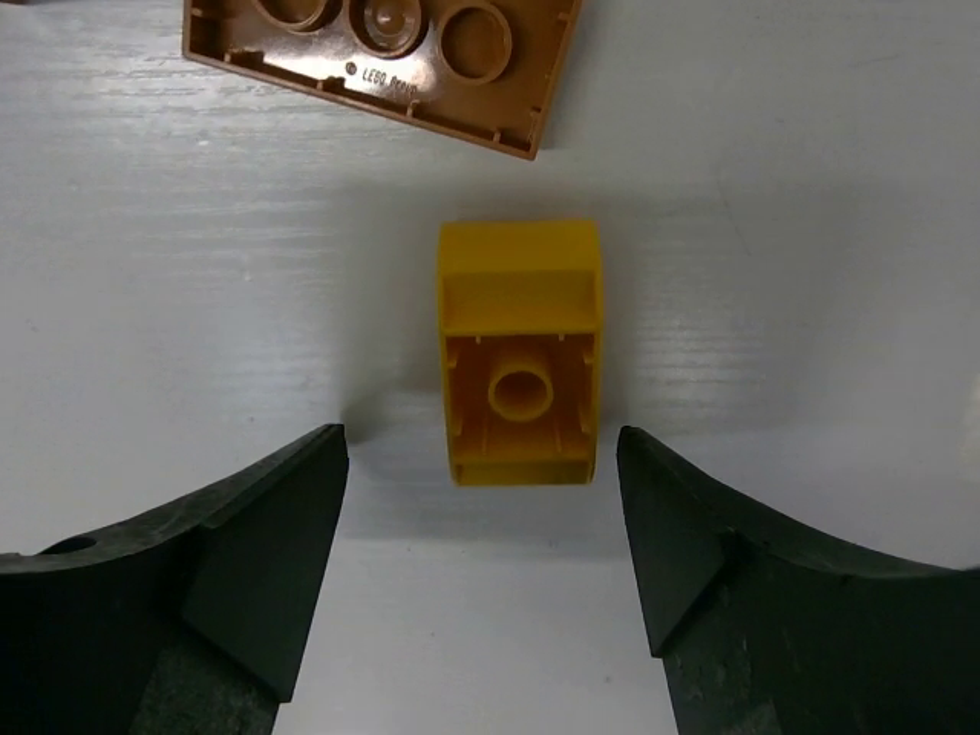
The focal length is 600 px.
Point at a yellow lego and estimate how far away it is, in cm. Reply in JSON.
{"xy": [518, 282], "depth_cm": 11.4}
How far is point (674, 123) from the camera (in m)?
0.118
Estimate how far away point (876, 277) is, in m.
0.132
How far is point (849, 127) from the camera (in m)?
0.118
